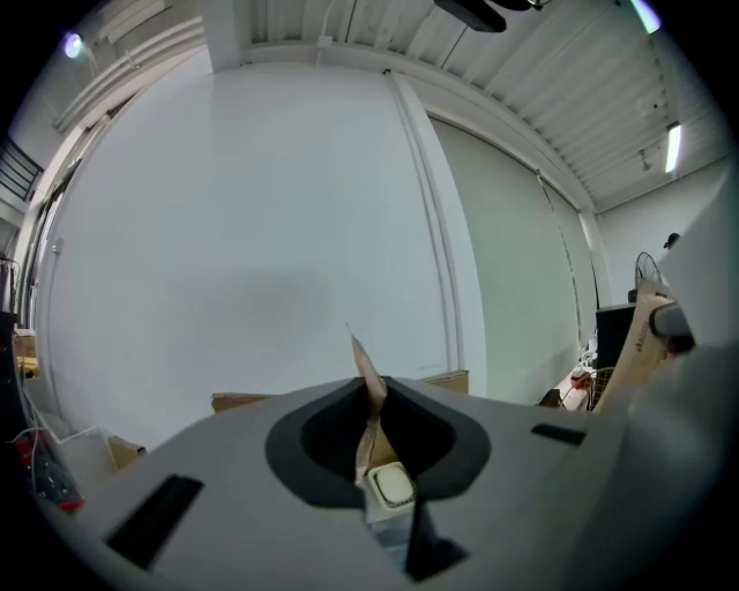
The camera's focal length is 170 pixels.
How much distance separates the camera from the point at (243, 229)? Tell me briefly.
The scene depth at the point at (243, 229) is 31.8cm.

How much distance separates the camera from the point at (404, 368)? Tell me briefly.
The scene depth at the point at (404, 368) is 39.4cm.

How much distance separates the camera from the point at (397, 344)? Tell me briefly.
The scene depth at the point at (397, 344) is 39.5cm.

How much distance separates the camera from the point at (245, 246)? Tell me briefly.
The scene depth at the point at (245, 246) is 31.7cm.

